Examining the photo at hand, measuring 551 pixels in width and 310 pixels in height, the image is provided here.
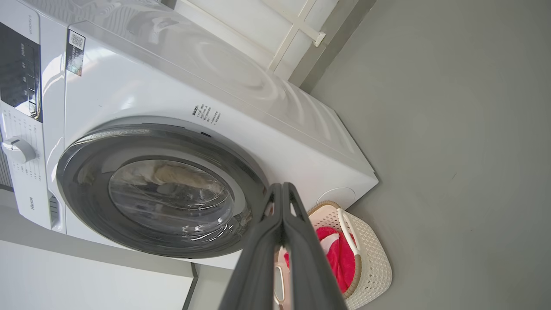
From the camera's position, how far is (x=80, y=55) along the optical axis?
0.325 m

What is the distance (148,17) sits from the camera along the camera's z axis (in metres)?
0.482

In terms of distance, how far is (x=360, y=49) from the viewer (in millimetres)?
918

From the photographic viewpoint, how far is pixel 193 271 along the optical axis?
1.761 meters

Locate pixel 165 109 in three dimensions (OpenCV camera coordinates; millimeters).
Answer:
(-203, -85, 391)

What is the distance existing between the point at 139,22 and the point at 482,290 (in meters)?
0.797

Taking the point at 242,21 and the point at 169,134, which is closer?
the point at 169,134

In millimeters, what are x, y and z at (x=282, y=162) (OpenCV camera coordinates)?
(19, 18, 485)

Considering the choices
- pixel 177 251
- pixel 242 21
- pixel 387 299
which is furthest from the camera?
pixel 242 21

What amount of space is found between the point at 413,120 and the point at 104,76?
0.686 meters

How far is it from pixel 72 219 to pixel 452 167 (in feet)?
3.006

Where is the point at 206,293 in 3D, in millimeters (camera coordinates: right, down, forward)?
(-474, 972, 1463)

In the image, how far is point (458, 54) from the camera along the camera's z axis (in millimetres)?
502

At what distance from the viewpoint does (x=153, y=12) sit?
1.702 ft

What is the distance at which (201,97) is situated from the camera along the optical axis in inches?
15.04

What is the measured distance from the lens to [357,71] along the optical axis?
870 millimetres

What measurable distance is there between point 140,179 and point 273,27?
1029 millimetres

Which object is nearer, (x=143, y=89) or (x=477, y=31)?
(x=143, y=89)

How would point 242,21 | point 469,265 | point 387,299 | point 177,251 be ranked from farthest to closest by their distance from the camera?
point 242,21 → point 177,251 → point 387,299 → point 469,265

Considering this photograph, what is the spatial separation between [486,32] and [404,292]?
0.602 metres

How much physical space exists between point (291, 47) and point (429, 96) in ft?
2.924

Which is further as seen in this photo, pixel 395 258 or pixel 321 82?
pixel 321 82

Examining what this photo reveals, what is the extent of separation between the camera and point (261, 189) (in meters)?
0.472
